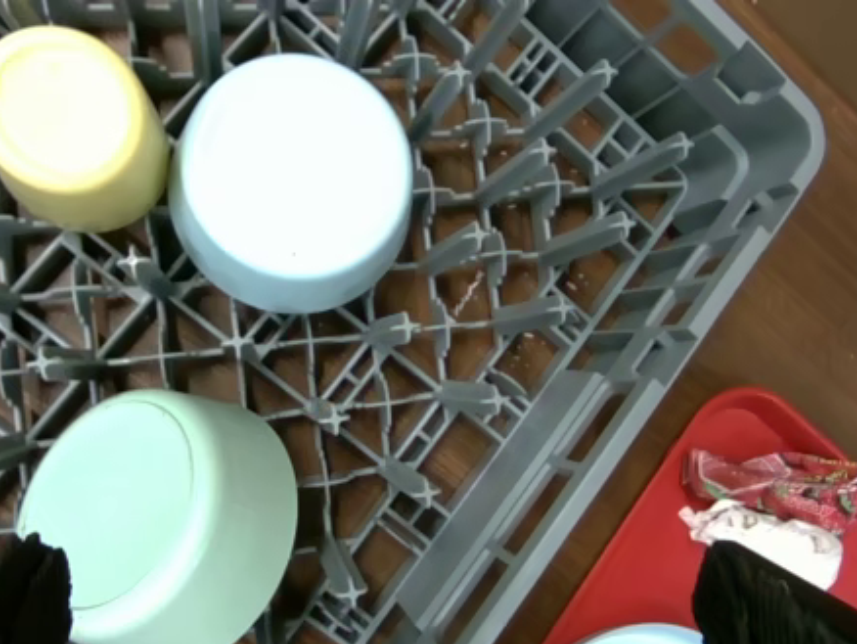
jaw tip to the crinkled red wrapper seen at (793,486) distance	0.410 metres.
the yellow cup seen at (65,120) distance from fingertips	0.202 metres.
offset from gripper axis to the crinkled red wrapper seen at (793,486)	0.265 metres right / 0.182 metres down.
